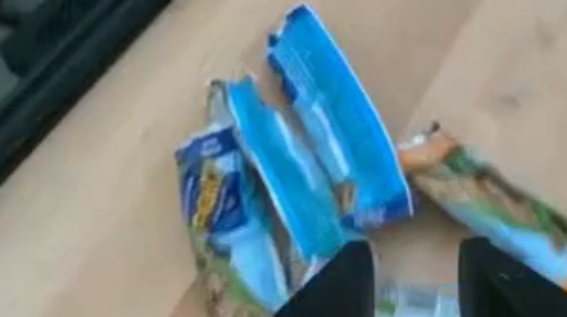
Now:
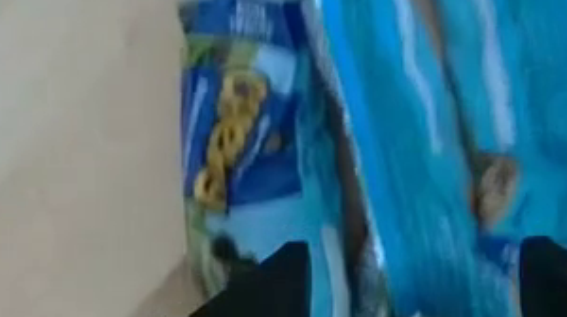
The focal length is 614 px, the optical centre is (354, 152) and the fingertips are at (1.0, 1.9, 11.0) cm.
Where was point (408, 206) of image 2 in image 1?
[305, 215]
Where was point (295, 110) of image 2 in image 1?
[239, 184]
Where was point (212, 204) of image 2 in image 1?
[203, 227]
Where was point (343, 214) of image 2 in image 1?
[273, 229]
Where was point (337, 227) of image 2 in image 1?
[271, 236]
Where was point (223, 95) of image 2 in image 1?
[202, 181]
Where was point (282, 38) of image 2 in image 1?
[225, 148]
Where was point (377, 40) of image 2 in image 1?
[271, 139]
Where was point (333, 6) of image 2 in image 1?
[247, 128]
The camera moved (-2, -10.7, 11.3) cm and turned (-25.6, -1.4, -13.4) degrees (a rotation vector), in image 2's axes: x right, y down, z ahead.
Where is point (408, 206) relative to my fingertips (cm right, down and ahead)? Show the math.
Match in image 1: (305, 215)
Lens distortion: small
Without the rotation = (305, 215) rotated by (25.6, 1.4, 13.4) degrees = (337, -78)
Disparity in y = -78 - 206 = -284 px
Pixels from centre = -78 - 152 = -230 px
Depth = (focal length * move down - pixels from centre * move ahead) / disparity = (614 * (-10.7) - (-230) * 11.3) / (-284) = (-6569.8 - (-2599)) / (-284) = -3970.8 / (-284) = 14.0 cm
Right of the camera = (x - centre x) * depth / focal length = (408 - 354) * 14.0 / 614 = 1.2 cm
Down from the camera = (y - centre y) * depth / focal length = (206 - 152) * 14.0 / 614 = 1.2 cm
Offset = (right, down, depth) - fingertips = (1.2, 1.2, 14.0) - (1.0, 1.9, 11.0) = (0.2, -0.7, 3.0) cm
Would the fingertips close on that exact spot? no
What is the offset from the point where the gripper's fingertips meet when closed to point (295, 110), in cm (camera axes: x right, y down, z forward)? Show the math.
Match in image 1: (239, 184)
Lens distortion: small
Without the rotation = (239, 184) rotated by (25.6, 1.4, 13.4) degrees = (274, -130)
Disparity in y = -130 - 110 = -240 px
Pixels from centre = -130 - 152 = -282 px
Depth = (focal length * move down - pixels from centre * move ahead) / disparity = (614 * (-10.7) - (-282) * 11.3) / (-240) = (-6569.8 - (-3186.6)) / (-240) = -3383.2 / (-240) = 14.1 cm
Right of the camera = (x - centre x) * depth / focal length = (295 - 354) * 14.1 / 614 = -1.4 cm
Down from the camera = (y - centre y) * depth / focal length = (110 - 152) * 14.1 / 614 = -1.0 cm
Offset = (right, down, depth) - fingertips = (-1.4, -1.0, 14.1) - (1.0, 1.9, 11.0) = (-2.4, -2.9, 3.1) cm
Would the fingertips close on that exact spot? no
